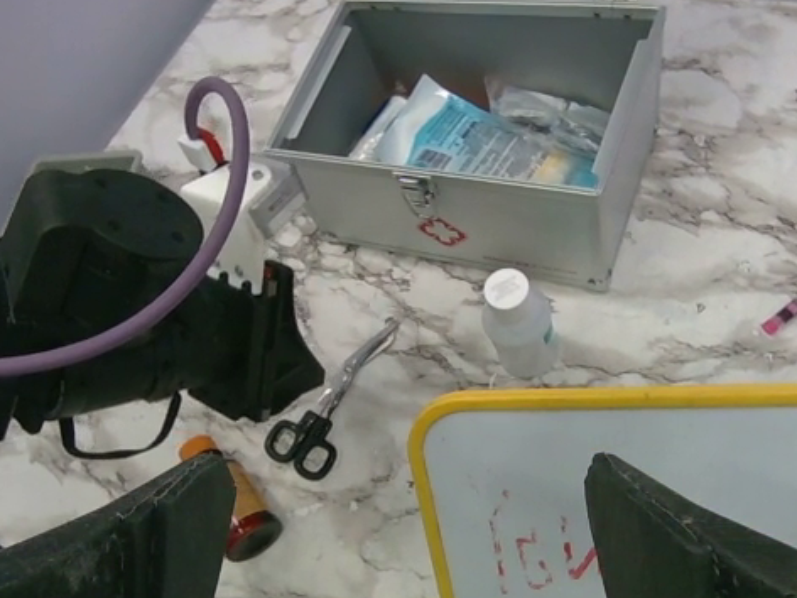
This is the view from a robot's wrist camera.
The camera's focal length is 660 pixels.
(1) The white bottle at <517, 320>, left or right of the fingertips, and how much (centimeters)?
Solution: 6.2 centimeters to the right
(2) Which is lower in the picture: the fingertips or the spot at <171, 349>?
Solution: the fingertips
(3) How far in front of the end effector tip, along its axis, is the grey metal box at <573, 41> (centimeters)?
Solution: 42.7 centimeters
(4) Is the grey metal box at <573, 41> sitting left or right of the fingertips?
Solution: right
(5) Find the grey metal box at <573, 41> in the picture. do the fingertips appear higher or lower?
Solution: lower
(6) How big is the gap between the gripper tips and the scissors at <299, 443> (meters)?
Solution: 0.382 meters
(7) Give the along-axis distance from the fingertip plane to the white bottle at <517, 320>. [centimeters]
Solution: 21.9 centimeters
